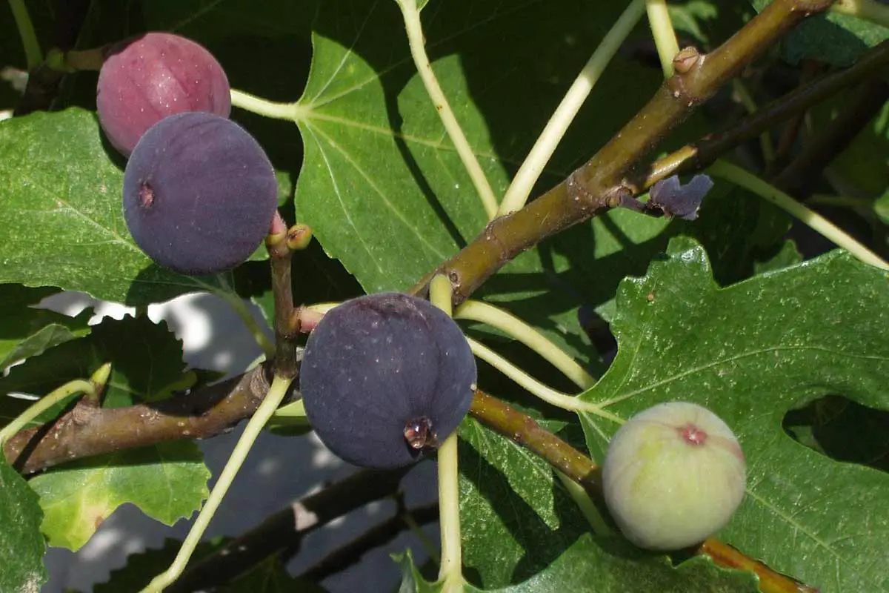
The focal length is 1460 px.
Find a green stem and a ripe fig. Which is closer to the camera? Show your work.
Green stem: pixel (538, 386), depth ≈ 38.9 cm
Ripe fig: pixel (385, 379), depth ≈ 33.9 cm
Comparison: 33.9 < 38.9
Closer to the camera: ripe fig
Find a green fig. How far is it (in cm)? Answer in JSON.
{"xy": [673, 476], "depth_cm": 33.8}
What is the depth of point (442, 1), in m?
0.474
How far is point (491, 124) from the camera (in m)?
0.488
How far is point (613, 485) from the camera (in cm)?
34.5
